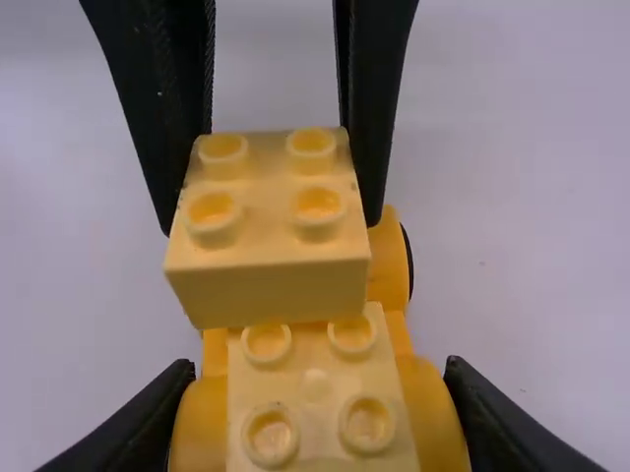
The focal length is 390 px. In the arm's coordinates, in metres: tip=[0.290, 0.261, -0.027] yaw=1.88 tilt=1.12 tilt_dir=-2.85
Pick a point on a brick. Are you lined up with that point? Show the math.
Brick: at (269, 288)
Spot straight below the gripper: (319, 381)
Error right in the image ≈ -0.009 m
Error up in the image ≈ 0.004 m
Image right, in the arm's axes = (cos(yaw), sin(yaw)) = (cos(1.88), sin(1.88)) = (-0.304, 0.953)
Image up, in the arm's axes = (-sin(yaw), cos(yaw)) = (-0.953, -0.304)
Move = error right · image right + error up · image up = -0.009 · (-0.304, 0.953) + 0.004 · (-0.953, -0.304) = (-0.001, -0.010) m
Goal = tip + move = (0.290, 0.261) + (-0.001, -0.010) = (0.289, 0.251) m
Distance to move = √((-0.001)² + (-0.010)²) = 0.010 m
Lined up (within 0.02 m)? 0.010 < 0.02, so yes
